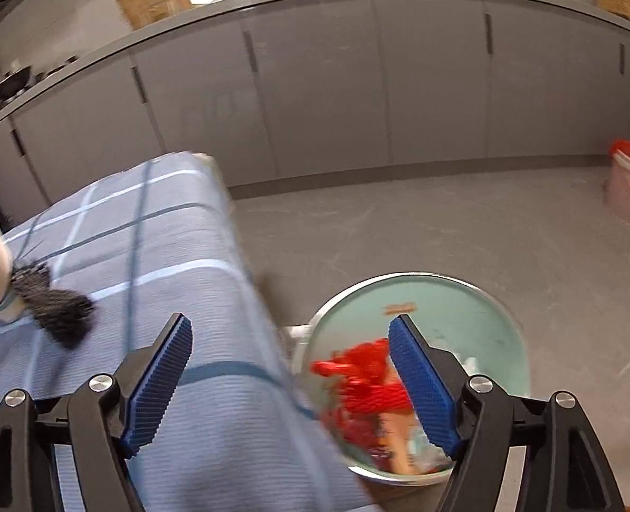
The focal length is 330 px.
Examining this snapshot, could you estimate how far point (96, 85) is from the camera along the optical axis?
0.913 meters

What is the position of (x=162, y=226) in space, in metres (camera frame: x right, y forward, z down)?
(-0.151, 0.300, -0.028)

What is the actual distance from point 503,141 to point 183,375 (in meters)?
1.339

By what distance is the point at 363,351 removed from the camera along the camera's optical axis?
36.6 centimetres

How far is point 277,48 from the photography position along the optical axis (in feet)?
2.923

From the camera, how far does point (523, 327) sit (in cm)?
67.3

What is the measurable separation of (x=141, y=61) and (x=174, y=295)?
1090mm

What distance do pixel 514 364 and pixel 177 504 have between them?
0.958 feet

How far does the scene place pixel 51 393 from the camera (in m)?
0.160

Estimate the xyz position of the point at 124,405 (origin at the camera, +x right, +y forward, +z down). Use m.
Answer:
(-0.047, 0.066, 0.039)

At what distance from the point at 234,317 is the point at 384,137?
41.39 inches

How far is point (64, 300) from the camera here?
0.191 metres

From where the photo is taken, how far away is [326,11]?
807mm

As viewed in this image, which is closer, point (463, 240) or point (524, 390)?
point (524, 390)

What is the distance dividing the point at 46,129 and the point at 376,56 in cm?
141.4

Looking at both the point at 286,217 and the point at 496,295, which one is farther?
the point at 286,217

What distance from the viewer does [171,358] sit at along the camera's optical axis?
96 millimetres

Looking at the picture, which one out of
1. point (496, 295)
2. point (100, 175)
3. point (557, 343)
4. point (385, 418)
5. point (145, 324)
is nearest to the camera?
point (145, 324)

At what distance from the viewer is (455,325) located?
352mm

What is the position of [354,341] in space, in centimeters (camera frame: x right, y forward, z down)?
(4.7, 37.6, 10.2)

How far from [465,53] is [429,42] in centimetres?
13.9

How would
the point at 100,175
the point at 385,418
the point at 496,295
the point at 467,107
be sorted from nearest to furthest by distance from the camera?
the point at 385,418
the point at 496,295
the point at 467,107
the point at 100,175

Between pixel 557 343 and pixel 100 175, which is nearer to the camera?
pixel 557 343
